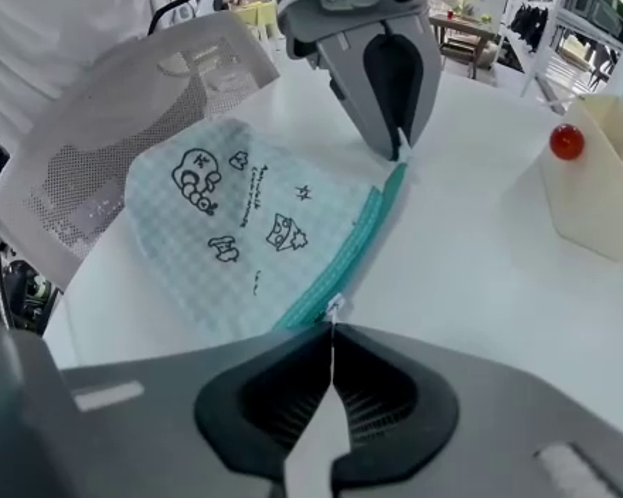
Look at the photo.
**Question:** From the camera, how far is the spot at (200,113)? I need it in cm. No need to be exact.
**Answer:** 26cm

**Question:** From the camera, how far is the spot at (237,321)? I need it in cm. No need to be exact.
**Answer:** 12cm

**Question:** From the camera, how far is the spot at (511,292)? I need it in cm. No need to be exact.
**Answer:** 11cm

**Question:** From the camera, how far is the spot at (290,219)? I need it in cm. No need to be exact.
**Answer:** 14cm

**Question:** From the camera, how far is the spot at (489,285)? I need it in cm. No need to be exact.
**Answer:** 11cm

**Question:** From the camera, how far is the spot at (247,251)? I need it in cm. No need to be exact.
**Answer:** 14cm

